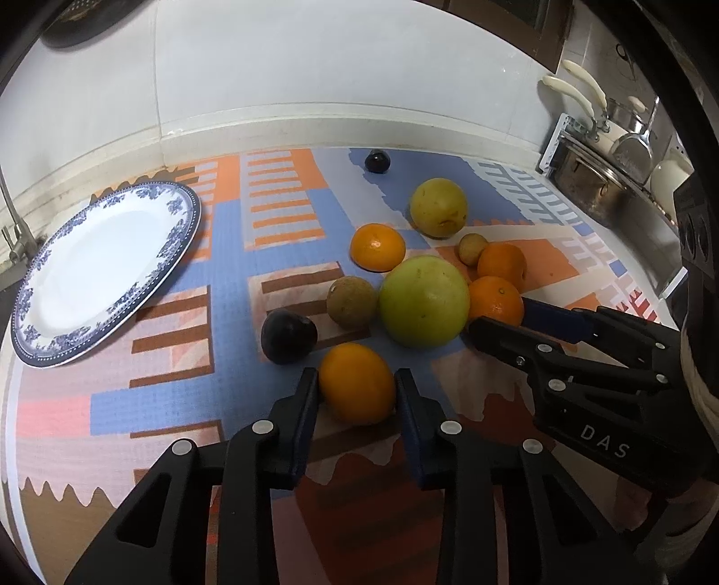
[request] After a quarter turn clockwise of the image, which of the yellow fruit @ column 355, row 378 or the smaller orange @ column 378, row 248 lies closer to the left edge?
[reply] the yellow fruit
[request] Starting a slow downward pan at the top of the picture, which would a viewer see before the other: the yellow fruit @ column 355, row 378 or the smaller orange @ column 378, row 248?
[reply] the smaller orange
